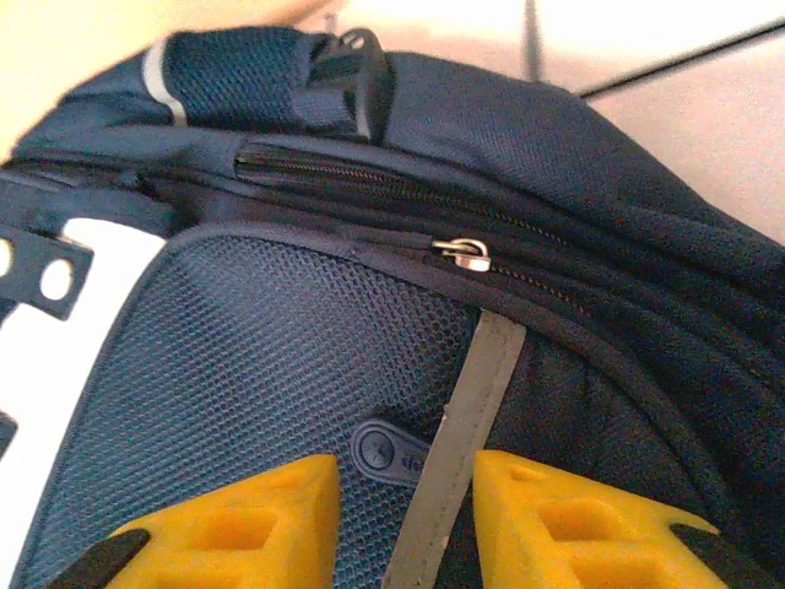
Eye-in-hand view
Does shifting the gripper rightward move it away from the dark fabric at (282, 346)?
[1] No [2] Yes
[2]
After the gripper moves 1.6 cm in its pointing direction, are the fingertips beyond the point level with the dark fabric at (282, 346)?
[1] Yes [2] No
[2]
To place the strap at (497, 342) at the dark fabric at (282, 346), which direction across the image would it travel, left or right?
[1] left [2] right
[1]
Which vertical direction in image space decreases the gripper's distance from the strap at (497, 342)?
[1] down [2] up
[2]
